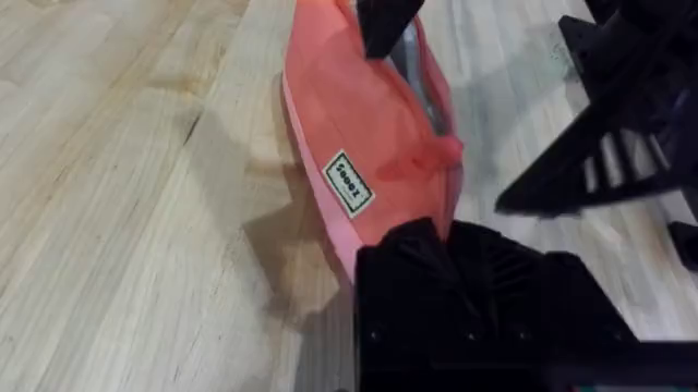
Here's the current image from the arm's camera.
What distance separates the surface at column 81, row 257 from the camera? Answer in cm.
Approximately 22 centimetres.
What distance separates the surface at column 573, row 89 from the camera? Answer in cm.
Approximately 45 centimetres.
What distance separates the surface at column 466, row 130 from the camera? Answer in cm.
Approximately 36 centimetres.
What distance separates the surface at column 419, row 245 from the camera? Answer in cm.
Approximately 16 centimetres.
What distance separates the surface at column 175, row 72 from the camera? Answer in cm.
Approximately 32 centimetres.
